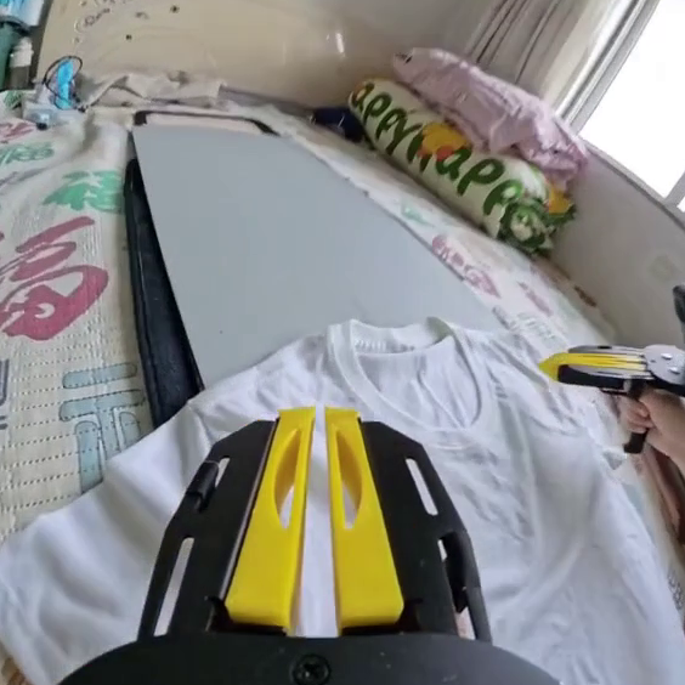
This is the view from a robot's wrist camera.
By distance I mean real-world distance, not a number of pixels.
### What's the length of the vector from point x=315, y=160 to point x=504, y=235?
Roughly 1.04m in a straight line.

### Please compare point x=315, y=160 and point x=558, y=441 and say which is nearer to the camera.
Point x=558, y=441.

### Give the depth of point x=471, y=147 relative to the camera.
1.49m.

